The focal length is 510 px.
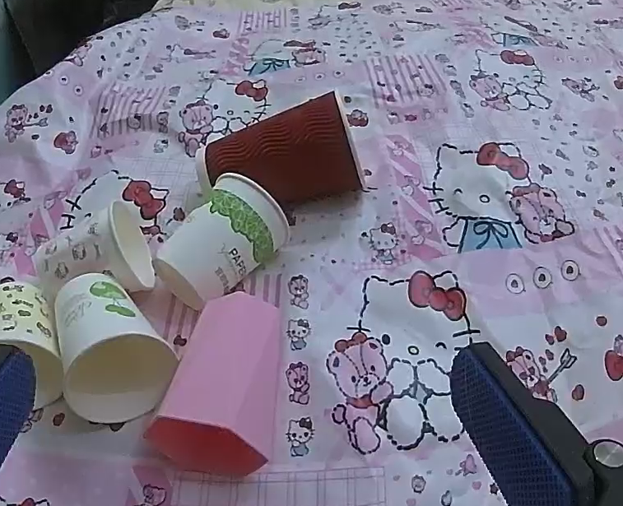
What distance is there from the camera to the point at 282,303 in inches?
14.03

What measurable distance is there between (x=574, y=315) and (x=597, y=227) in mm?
90

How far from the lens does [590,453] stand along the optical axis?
0.075 meters

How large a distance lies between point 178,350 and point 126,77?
0.430 meters

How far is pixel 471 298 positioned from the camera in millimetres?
345

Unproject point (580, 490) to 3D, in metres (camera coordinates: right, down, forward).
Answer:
(0.045, 0.039, 0.068)

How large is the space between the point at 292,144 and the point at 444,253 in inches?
5.65

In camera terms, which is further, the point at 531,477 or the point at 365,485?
the point at 365,485

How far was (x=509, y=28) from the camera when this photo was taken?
24.76 inches

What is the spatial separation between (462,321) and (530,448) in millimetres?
258

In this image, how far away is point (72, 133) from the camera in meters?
0.531

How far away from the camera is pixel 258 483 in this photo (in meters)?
0.268

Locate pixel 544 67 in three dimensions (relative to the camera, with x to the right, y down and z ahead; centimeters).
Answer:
(29.1, -21.5, 54.3)

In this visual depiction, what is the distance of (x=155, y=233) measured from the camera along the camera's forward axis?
16.55 inches

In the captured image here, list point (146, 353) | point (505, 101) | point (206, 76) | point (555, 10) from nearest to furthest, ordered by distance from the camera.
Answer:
1. point (146, 353)
2. point (505, 101)
3. point (206, 76)
4. point (555, 10)

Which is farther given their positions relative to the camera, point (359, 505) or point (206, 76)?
point (206, 76)

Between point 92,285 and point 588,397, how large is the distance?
1.063ft

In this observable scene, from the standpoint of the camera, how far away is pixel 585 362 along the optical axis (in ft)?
0.954

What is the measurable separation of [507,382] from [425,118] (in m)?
0.439

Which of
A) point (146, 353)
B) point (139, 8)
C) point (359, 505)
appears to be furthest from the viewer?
point (139, 8)

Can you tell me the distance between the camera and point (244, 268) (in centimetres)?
35.3

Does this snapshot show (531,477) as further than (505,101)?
No

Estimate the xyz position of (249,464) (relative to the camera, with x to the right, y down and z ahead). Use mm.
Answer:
(-30, 113, 253)
